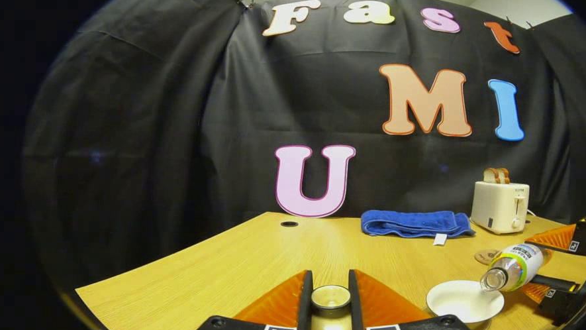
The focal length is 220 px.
Prompt: Which would the camera see as farther away: the folded blue towel at column 417, row 224 or the wooden table at column 226, row 272? Answer in a sentence.
Response: The folded blue towel is farther.

Prompt: Under 80 cm from the camera, the toaster at column 500, row 207? Answer yes or no.
Response: yes

Prompt: Measure the spot at column 302, row 215 to the folded blue towel at column 417, row 224, straight line. Answer in centimetres. Tell me briefly.
Response: Looks like 40.9 cm.

Prompt: Which one is closer up, the spot at column 238, row 67 or the spot at column 378, row 165? Tell me briefly.
Response: Should be the spot at column 378, row 165.

